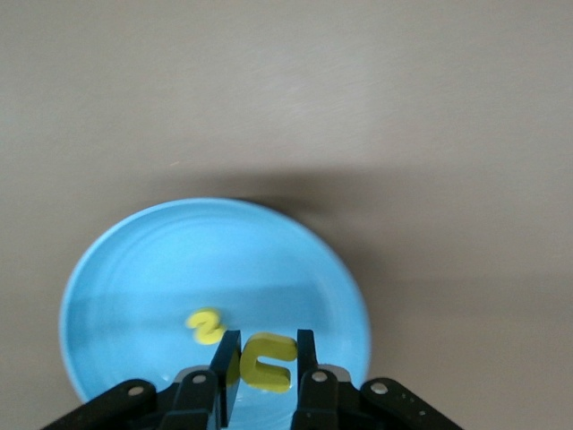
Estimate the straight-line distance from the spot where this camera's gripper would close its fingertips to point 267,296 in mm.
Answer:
69

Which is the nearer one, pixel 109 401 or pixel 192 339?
pixel 109 401

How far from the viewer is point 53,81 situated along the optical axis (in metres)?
0.211

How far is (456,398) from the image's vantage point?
0.253 metres

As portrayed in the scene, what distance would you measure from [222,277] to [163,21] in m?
0.161

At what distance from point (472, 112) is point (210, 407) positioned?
21.1 centimetres

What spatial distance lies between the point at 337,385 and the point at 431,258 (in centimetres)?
14.0

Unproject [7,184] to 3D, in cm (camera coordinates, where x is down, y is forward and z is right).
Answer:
(-2.2, 22.6, -18.5)

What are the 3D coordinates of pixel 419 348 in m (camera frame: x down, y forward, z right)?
(0.092, 0.245, 0.092)

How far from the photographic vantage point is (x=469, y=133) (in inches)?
8.39

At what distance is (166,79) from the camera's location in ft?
0.688

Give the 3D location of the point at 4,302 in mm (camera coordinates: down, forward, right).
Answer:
(59, 244, -202)

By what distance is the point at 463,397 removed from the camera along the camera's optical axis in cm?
25.3

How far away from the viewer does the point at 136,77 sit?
0.688ft

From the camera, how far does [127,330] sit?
238 millimetres

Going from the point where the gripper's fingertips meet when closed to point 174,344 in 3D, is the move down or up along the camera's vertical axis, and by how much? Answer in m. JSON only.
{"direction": "down", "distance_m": 0.026}

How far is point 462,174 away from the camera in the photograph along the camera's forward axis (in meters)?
0.218

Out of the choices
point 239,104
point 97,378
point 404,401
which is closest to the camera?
point 404,401

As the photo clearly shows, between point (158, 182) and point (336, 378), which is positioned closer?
point (336, 378)

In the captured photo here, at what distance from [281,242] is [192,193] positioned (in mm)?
65

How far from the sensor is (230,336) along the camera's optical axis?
0.152 metres

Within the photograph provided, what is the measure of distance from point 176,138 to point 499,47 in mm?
201

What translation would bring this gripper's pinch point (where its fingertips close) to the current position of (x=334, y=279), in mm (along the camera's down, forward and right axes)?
(-24, 54, 39)

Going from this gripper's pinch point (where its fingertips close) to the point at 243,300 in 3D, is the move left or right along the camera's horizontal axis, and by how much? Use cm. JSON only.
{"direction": "left", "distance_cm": 2.0}

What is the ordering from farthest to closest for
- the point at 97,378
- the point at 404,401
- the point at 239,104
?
the point at 97,378 > the point at 239,104 > the point at 404,401

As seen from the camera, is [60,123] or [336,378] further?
[60,123]
